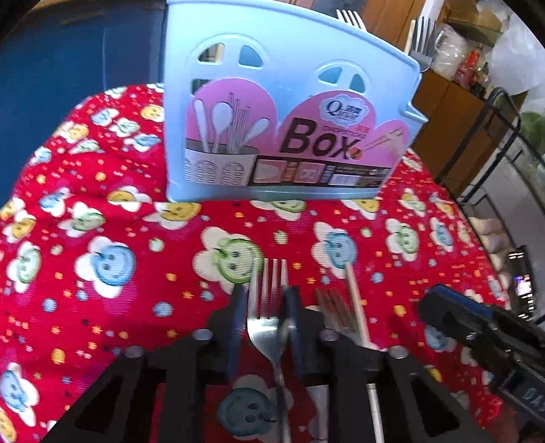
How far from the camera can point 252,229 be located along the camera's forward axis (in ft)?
0.456

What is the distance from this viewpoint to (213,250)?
12.4 cm

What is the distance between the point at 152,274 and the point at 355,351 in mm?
105

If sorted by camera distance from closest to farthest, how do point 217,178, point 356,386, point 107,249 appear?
point 356,386 < point 107,249 < point 217,178

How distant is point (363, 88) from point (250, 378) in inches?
6.58

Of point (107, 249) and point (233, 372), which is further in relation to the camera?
point (107, 249)

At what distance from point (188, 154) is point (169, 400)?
0.122 m

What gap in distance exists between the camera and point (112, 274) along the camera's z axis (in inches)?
3.92

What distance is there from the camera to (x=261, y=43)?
0.083 meters

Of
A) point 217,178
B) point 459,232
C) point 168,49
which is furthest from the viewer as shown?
point 459,232

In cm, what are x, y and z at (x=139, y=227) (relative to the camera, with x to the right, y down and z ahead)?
(-8.3, 0.3, 12.6)

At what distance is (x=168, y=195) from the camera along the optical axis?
160 millimetres

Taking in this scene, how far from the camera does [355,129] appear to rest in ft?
0.426

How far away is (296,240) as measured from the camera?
0.475ft

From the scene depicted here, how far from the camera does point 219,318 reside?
89 millimetres

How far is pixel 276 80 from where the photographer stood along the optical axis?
3.89 inches

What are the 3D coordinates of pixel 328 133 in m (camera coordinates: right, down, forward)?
(0.034, -0.054, 0.129)

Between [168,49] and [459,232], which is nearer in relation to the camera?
[168,49]

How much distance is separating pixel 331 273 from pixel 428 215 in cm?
14.9

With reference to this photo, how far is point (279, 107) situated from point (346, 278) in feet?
0.376

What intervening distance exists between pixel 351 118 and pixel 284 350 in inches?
5.39

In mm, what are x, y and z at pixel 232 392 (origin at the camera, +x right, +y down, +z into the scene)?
(-19, 83, 88)
